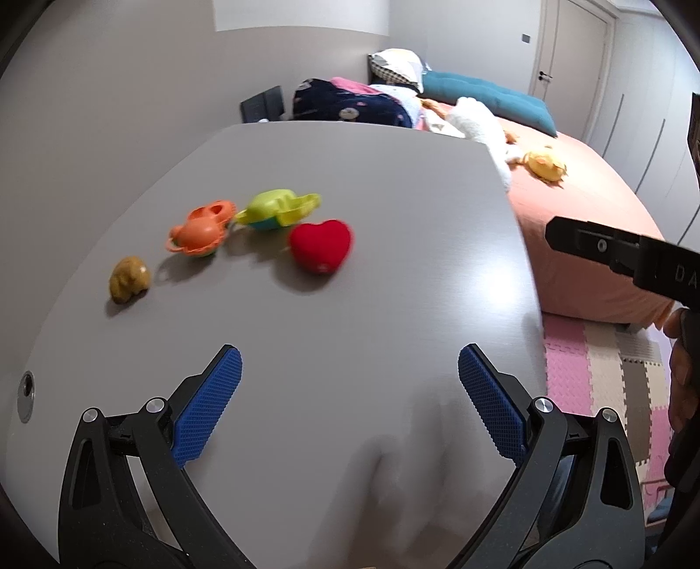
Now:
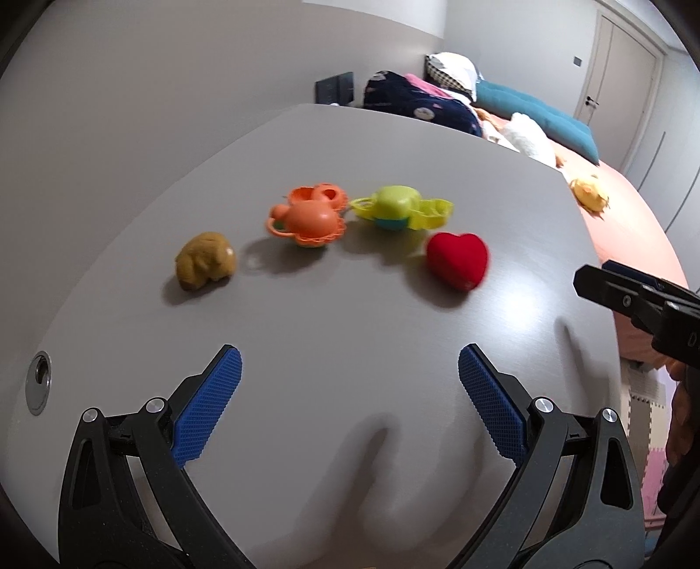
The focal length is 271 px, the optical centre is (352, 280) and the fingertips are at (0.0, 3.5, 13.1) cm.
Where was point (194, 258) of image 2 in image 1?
[118, 277]
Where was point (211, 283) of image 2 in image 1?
[134, 296]
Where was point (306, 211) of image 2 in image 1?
[193, 227]
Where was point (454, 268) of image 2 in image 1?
[307, 254]
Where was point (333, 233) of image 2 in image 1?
[214, 242]
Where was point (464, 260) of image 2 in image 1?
[317, 245]
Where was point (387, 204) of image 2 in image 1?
[255, 208]
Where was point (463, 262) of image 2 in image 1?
[315, 247]
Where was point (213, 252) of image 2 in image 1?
[129, 271]
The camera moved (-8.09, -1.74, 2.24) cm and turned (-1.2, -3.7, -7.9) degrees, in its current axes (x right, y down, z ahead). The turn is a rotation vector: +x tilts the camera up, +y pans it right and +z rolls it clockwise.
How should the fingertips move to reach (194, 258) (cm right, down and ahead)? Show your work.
Match in image 1: (118, 277)
Lens distortion: too large to triangulate
Depth by eye ≈ 15.5 cm
Right of the camera ≈ -10.3 cm
Down from the camera ≈ -1.4 cm
Offset = (right, down, depth) - fingertips = (-10.3, -1.4, 15.5) - (0.0, 3.5, 13.1) = (-10.3, -4.9, 2.4) cm
Between the fingers? no
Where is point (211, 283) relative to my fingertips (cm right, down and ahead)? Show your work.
Match in image 1: (134, 296)
Lens distortion: too large to triangulate
Depth by eye ≈ 17.5 cm
Right of the camera ≈ -10.0 cm
Down from the camera ≈ 0.3 cm
Offset = (right, down, depth) - fingertips = (-10.0, 0.3, 17.5) - (0.0, 3.5, 13.1) = (-10.0, -3.2, 4.4) cm
Between the fingers? no
